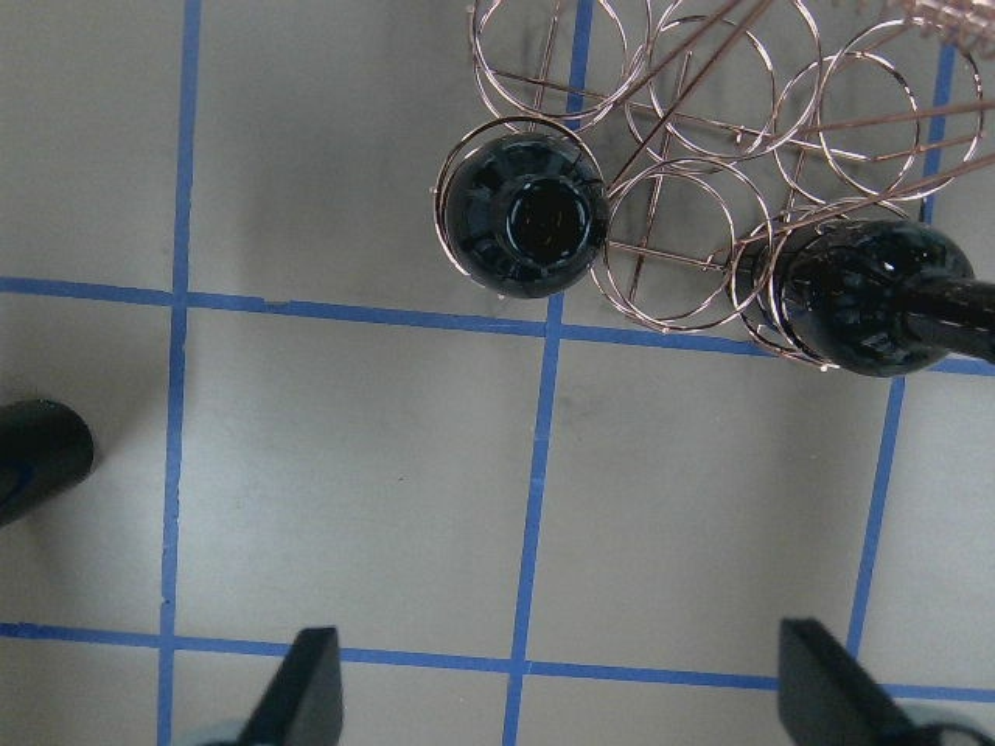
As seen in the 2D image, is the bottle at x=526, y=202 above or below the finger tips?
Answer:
Above
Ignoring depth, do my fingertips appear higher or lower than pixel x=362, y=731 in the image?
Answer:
Higher
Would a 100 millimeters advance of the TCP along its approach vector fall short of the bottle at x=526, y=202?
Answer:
Nope
